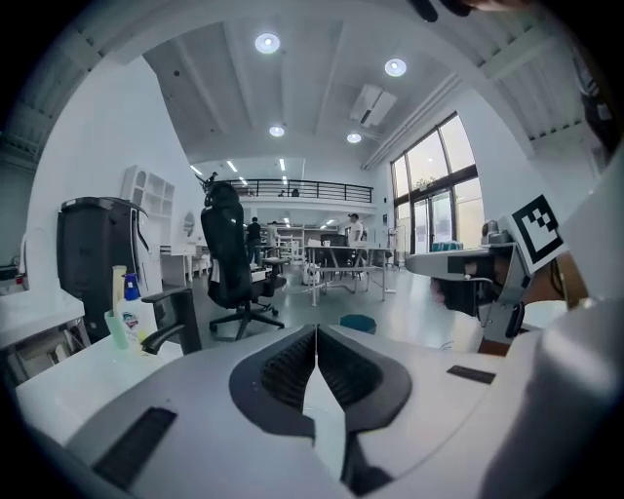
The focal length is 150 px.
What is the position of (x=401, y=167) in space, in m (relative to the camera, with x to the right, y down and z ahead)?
(3.425, -3.305, 4.838)

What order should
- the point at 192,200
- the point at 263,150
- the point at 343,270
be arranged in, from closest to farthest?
the point at 343,270 < the point at 192,200 < the point at 263,150

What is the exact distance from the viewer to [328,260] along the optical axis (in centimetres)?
222.8

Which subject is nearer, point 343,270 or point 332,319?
point 332,319

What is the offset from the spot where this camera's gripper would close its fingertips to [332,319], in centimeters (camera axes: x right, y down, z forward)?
(18.9, 65.8, 133.6)

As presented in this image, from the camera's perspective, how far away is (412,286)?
2641 mm

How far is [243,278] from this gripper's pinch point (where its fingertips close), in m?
0.941

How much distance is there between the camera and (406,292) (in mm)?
2233

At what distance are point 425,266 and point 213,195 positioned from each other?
1.154m

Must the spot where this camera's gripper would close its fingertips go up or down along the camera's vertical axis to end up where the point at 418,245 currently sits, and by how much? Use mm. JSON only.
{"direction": "up", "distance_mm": 245}

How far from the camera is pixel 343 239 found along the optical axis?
8.721 feet

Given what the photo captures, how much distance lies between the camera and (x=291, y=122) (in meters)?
4.946

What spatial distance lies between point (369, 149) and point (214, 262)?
26.036ft

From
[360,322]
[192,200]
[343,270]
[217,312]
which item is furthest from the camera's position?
[192,200]

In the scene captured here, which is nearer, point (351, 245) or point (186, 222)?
point (351, 245)

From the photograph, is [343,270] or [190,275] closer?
[343,270]

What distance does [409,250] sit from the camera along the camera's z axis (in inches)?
179.40

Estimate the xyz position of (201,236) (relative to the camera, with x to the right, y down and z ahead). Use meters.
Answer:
(-3.040, -0.397, 3.405)

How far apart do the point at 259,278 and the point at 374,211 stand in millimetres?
6396

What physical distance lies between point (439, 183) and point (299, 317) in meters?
4.810

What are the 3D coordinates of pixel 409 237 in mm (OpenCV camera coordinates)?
(3295, -476, 4589)

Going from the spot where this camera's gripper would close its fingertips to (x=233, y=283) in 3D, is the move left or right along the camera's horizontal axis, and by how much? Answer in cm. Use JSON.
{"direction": "left", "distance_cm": 54.6}

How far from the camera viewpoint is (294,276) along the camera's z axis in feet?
12.089

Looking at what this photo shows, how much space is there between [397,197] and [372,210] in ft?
4.120

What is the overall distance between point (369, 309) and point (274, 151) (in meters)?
6.967

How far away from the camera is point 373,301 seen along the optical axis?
6.281 feet

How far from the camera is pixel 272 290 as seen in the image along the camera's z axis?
108.9 centimetres
